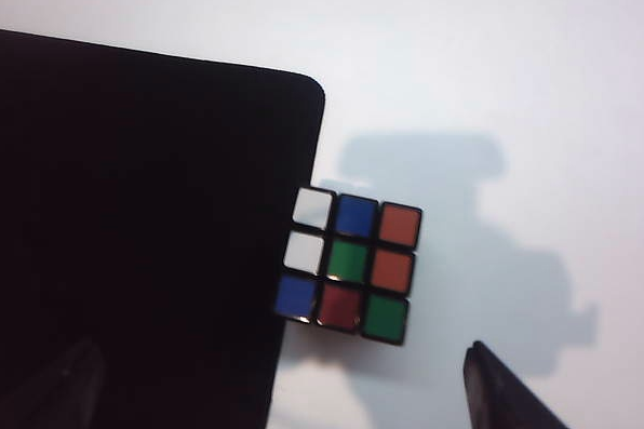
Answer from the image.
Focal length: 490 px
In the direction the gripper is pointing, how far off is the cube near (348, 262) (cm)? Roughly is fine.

10 centimetres.

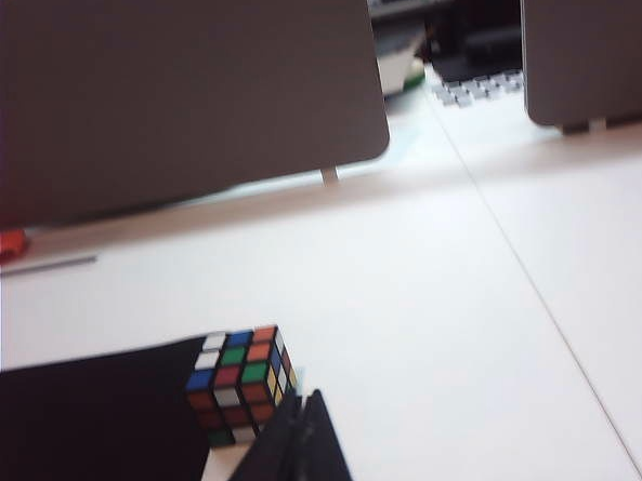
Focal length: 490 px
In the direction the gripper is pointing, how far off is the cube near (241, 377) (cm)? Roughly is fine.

16 centimetres.

